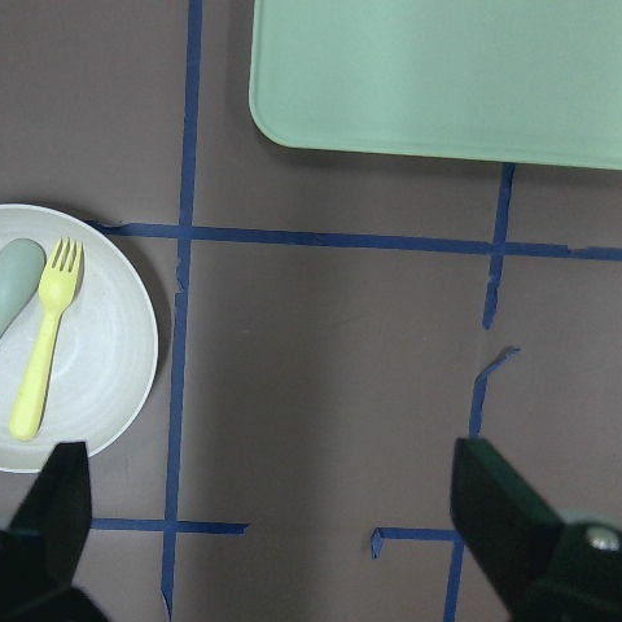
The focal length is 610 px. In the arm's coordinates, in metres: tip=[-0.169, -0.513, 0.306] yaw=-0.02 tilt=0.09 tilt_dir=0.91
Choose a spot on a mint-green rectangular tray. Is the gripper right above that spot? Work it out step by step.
Mint-green rectangular tray: at (502, 80)
Going straight down, the gripper lands at: (229, 304)
Error right in the image ≈ 0.198 m
Error up in the image ≈ 0.161 m
Image right, in the arm's axes = (cos(yaw), sin(yaw)) = (cos(-0.02), sin(-0.02)) = (1.000, -0.020)
Image up, in the arm's axes = (-sin(yaw), cos(yaw)) = (0.020, 1.000)
Move = error right · image right + error up · image up = 0.198 · (1.000, -0.020) + 0.161 · (0.020, 1.000) = (0.201, 0.157) m
Goal = tip + move = (-0.169, -0.513) + (0.201, 0.157) = (0.032, -0.356) m
Distance to move = √(0.201² + 0.157²) = 0.255 m
Lined up (within 0.02 m)? 0.255 ≥ 0.02, so no
